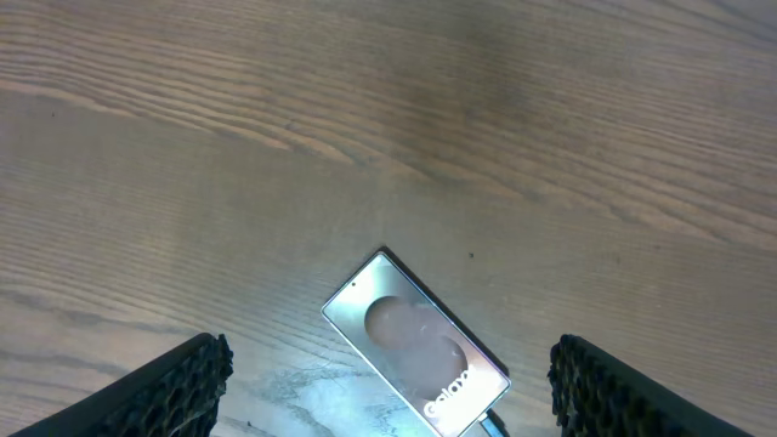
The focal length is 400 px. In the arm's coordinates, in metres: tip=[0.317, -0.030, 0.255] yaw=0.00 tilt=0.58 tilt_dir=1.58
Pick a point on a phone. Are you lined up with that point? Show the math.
Phone: at (386, 316)
Where the gripper would land: (390, 294)
Offset right in the picture: about -0.004 m
Offset up in the picture: about -0.020 m
Picture right, in the arm's axes = (cos(yaw), sin(yaw)) = (cos(0.00), sin(0.00)) = (1.000, 0.000)
Picture up, in the arm's axes = (-sin(yaw), cos(yaw)) = (0.000, 1.000)
Move = offset right * picture right + offset up * picture up = -0.004 * (1.000, 0.000) + (-0.020) * (0.000, 1.000) = (-0.004, -0.020) m
Target = tip + move = (0.317, -0.030) + (-0.004, -0.020) = (0.313, -0.050) m
Length of the move = sqrt((-0.004)^2 + (-0.020)^2) = 0.02040 m
Lined up (within 0.02 m)? 0.02040 >= 0.02, so no
